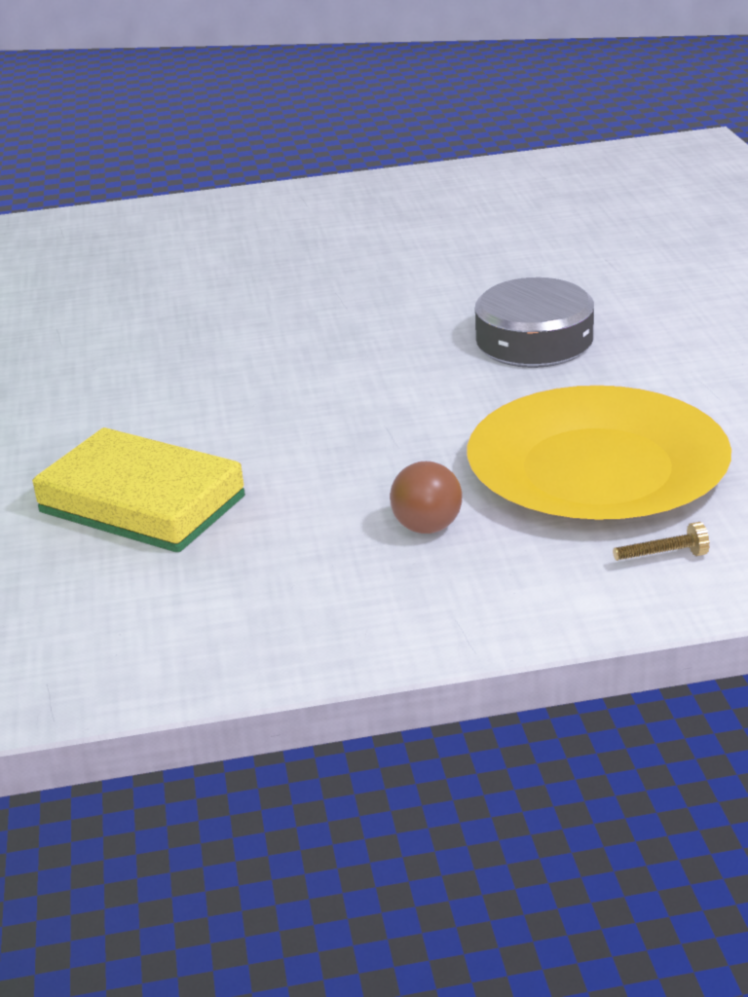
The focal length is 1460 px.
What is the distance between the camera and the plate at pixel (x=599, y=452)? A rough figure will do. Tell me briefly. -> About 923 millimetres.
Compute the depth of the can at pixel (x=535, y=322) in camera coordinates. A rough figure will do. Tell me briefly. -> It's 1015 millimetres away.
distance camera the sponge at pixel (x=139, y=489)
A rough figure will do. Tell me briefly. -> Somewhere near 881 millimetres.
Which is at less depth: the spot at (x=334, y=508) or the spot at (x=537, y=294)? Tell me briefly. -> The nearer one is the spot at (x=334, y=508).
When you look at this photo, can you tell me which of the two, the bolt at pixel (x=690, y=539) or the spot at (x=317, y=45), is positioned farther away from the camera that took it? Tell me briefly. -> The spot at (x=317, y=45) is the farther one.
Report the depth value at the spot at (x=548, y=402). A rough figure will do. Tell me briefly. -> Roughly 961 millimetres from the viewpoint.
What's the z-distance of the spot at (x=524, y=481) from the camera? A rough figure will do. Tell me briefly. -> The spot at (x=524, y=481) sits about 895 millimetres away.
From this vantage point, how far off is the spot at (x=619, y=505)? A rough figure will do. Tell me briefly. -> 860 millimetres or so.
